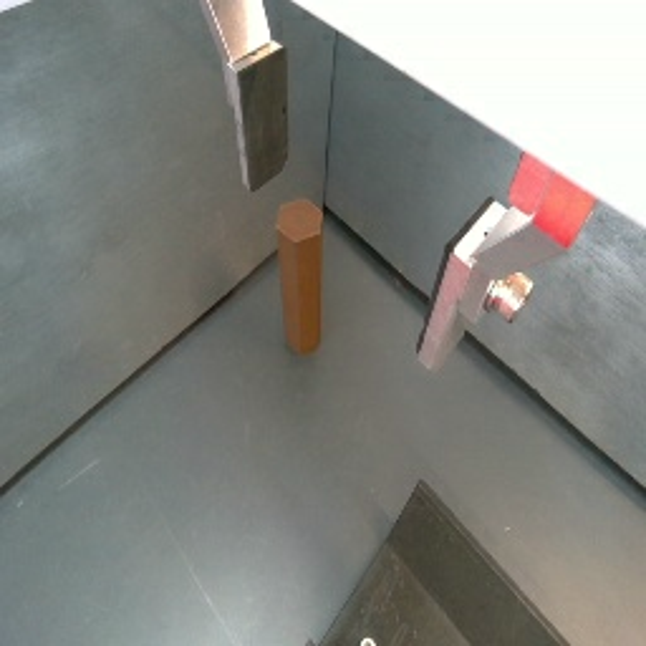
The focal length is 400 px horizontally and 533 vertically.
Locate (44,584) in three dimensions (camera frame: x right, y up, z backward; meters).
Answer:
(-0.178, -0.127, -0.257)

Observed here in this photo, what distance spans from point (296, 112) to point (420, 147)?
0.398 ft

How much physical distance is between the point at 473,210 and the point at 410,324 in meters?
0.09

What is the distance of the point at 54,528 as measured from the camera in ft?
0.89

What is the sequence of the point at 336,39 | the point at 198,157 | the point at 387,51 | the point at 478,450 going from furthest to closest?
the point at 336,39 > the point at 198,157 > the point at 478,450 > the point at 387,51

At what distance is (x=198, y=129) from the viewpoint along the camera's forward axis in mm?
338

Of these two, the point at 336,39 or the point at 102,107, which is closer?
the point at 102,107

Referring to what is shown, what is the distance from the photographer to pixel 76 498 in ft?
0.92

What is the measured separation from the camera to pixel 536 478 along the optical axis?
0.947 feet

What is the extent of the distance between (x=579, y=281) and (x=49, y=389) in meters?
0.40

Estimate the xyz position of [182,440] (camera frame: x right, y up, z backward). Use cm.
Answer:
(-10.1, -6.6, -30.2)

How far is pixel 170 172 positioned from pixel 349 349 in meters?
0.19

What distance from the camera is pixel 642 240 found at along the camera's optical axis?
0.28 m

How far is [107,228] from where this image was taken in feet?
1.00

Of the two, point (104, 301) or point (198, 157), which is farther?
point (198, 157)

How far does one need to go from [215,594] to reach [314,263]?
17.7 cm

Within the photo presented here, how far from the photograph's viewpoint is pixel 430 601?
24.6 cm

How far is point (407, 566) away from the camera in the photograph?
0.26 metres

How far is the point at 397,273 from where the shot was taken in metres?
0.38

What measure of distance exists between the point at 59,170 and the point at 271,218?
0.17 metres

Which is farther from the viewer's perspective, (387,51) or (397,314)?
(397,314)

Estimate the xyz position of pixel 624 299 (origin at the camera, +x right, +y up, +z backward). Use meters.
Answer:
(0.222, 0.014, -0.281)

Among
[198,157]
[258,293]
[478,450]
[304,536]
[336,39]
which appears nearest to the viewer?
[304,536]
